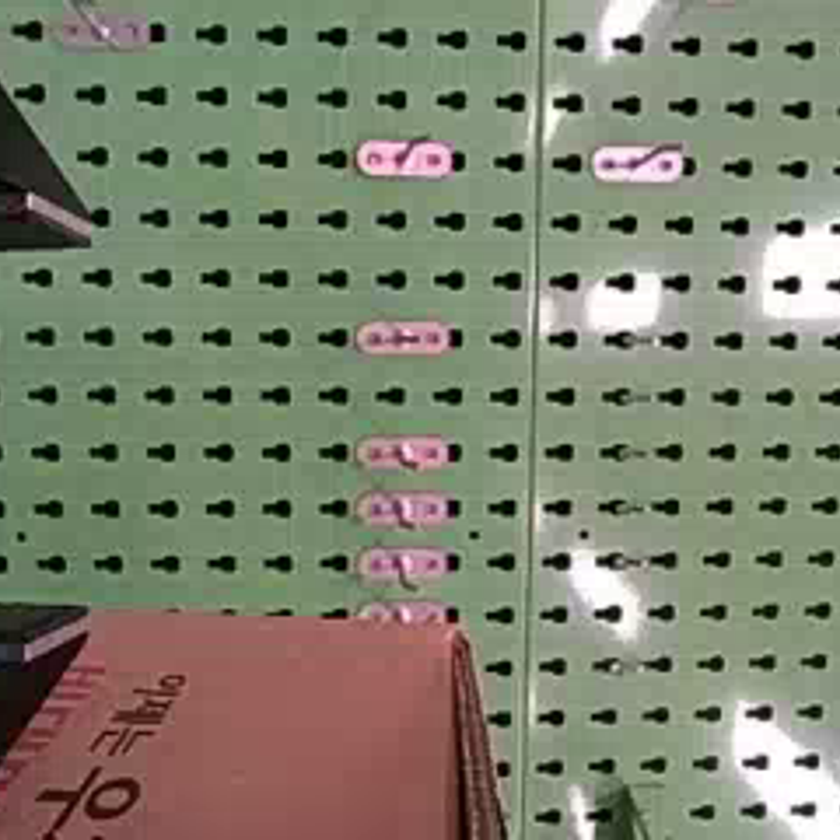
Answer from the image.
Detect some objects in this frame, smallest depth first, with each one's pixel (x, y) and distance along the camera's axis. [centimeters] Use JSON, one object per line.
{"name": "pink pegboard hook", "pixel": [407, 155], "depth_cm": 66.0}
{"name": "pink pegboard hook", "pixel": [649, 162], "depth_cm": 66.8}
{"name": "pink pegboard hook", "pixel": [376, 337], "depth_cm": 68.0}
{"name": "pink pegboard hook", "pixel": [376, 453], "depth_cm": 69.4}
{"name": "pink pegboard hook", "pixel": [376, 509], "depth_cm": 70.1}
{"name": "pink pegboard hook", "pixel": [407, 568], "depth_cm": 71.0}
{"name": "pink pegboard hook", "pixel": [379, 610], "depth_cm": 71.8}

